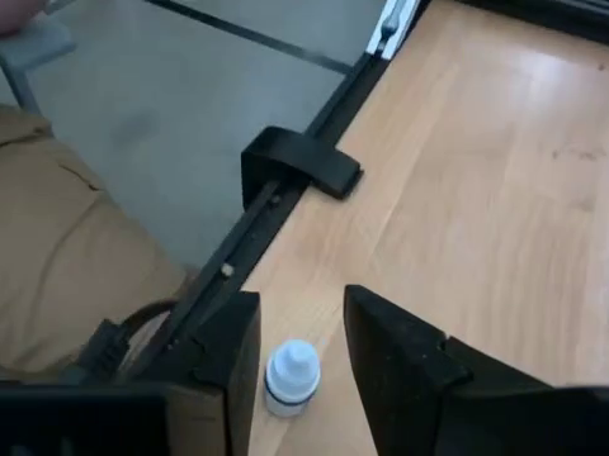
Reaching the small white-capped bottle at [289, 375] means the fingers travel 0 inches left, 1 inch down and 0 inches forward.
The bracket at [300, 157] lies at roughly 8 inches from the camera.
